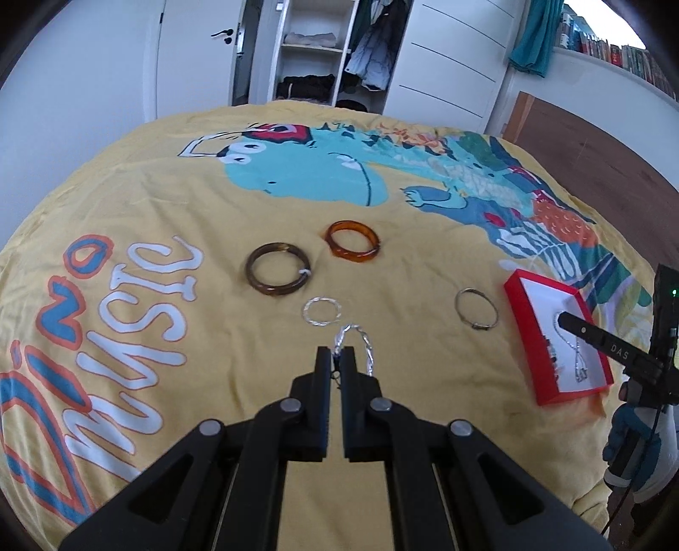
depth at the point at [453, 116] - 127.8 cm
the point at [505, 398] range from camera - 22.5 cm
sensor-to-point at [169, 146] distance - 49.8 cm
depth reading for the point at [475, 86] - 110.5 cm
